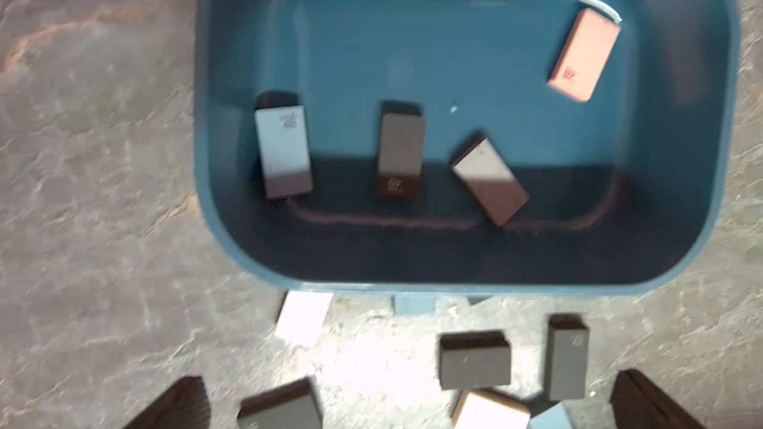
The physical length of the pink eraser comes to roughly 1.9 inches.
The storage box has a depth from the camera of 6.5 inches.
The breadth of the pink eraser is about 1.1 inches.
